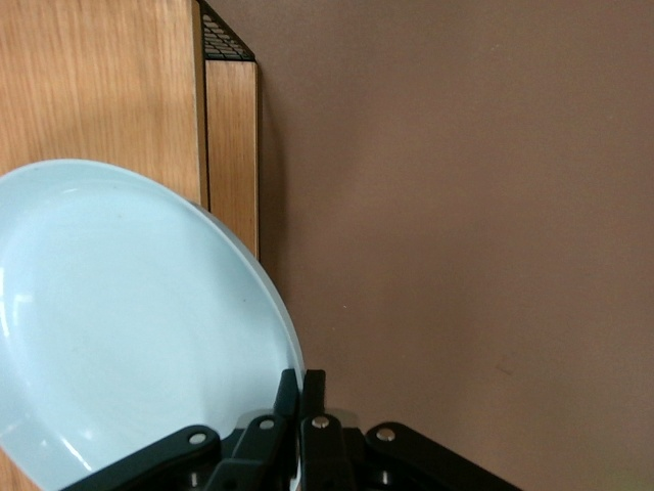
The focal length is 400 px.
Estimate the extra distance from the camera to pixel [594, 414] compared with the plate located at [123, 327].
Approximately 23cm

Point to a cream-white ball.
No cream-white ball visible

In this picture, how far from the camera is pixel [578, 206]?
Approximately 35cm

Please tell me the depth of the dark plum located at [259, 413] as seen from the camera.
Not found

